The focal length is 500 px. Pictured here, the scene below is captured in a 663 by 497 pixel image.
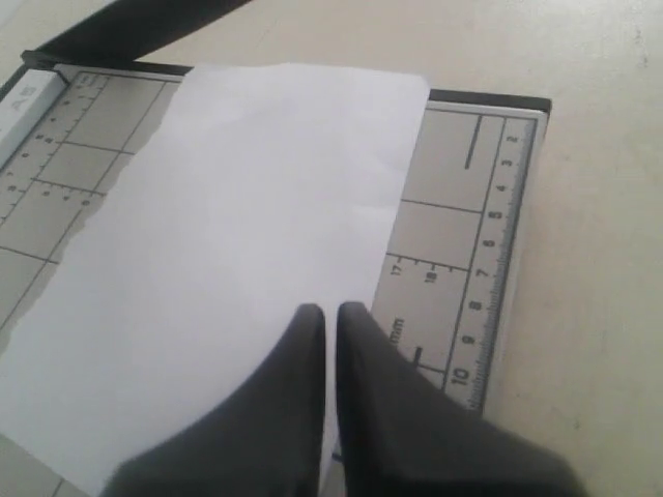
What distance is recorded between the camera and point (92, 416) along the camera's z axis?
14.4cm

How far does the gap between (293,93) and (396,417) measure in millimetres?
153

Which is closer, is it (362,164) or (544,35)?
(362,164)

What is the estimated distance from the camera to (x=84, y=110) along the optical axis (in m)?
0.22

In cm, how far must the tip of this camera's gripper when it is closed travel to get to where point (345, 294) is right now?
2.8

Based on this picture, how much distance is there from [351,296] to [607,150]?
126 millimetres

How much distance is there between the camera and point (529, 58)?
0.761ft

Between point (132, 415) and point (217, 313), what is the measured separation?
0.04 m

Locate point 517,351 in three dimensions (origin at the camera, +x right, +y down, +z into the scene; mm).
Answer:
(63, 41, 165)

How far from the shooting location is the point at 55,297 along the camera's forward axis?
0.17 metres

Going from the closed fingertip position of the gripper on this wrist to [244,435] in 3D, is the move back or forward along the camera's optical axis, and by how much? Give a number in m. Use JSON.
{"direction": "back", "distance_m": 0.059}

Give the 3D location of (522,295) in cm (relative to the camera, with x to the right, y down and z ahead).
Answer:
(6.9, 2.4, 17.4)

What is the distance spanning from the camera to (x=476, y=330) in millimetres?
134

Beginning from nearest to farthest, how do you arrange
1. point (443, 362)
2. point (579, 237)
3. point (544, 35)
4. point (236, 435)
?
point (236, 435) < point (443, 362) < point (579, 237) < point (544, 35)

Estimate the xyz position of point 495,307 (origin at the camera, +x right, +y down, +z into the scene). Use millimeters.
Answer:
(47, 22, 137)

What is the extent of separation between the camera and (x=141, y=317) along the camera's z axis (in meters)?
0.16

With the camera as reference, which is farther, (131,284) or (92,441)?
(131,284)

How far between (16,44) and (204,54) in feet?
0.47

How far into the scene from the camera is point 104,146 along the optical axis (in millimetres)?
204

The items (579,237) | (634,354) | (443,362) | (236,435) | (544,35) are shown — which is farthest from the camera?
(544,35)

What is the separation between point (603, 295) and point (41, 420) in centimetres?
18.0

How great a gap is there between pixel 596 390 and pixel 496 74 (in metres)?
0.14

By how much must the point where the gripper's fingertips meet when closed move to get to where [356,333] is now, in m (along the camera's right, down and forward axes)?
(0.007, -0.007, -0.024)

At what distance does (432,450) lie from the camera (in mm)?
57

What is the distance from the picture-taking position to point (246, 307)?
152mm

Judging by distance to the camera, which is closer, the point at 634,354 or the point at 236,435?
the point at 236,435

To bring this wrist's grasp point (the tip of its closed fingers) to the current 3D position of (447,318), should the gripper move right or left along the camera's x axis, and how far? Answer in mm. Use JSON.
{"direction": "right", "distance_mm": 34}
